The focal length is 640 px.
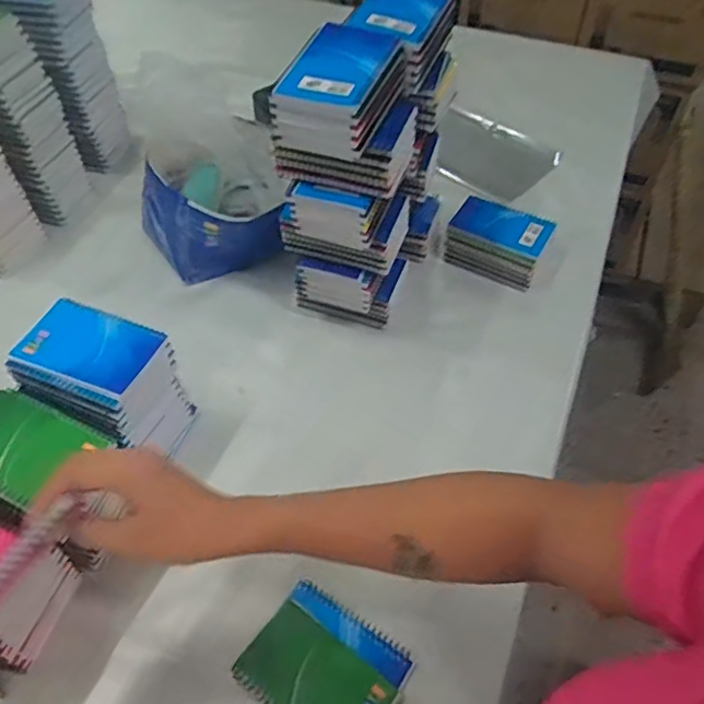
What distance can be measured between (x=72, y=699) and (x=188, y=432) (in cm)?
28.7

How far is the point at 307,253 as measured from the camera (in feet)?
2.556

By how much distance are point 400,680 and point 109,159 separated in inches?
35.73

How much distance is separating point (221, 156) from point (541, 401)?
1.866ft

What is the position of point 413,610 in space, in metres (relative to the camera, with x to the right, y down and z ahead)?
(0.060, 0.253, 0.629)

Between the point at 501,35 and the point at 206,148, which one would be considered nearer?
the point at 206,148

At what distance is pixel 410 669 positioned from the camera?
0.600 metres

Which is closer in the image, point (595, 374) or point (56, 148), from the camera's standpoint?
point (56, 148)

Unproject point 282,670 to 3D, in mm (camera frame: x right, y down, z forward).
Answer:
(-64, 293, 592)

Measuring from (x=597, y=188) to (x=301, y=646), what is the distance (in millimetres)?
973

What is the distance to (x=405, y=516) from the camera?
463 millimetres

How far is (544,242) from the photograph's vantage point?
929 millimetres

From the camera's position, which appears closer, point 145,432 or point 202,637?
point 202,637

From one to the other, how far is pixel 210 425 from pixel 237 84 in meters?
0.896

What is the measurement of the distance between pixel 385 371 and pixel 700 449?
1.546 metres

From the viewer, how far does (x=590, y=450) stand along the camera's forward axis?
6.447 feet

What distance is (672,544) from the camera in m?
0.327

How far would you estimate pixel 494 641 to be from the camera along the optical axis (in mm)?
613

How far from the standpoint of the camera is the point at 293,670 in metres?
0.590

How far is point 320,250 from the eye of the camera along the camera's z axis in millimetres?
759

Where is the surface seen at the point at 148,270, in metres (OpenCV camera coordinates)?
(-0.293, -0.117, 0.925)

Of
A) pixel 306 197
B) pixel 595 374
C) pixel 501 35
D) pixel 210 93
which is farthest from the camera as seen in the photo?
pixel 595 374

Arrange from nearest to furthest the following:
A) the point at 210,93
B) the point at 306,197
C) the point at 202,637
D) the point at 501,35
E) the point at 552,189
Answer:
the point at 202,637 < the point at 306,197 < the point at 210,93 < the point at 552,189 < the point at 501,35
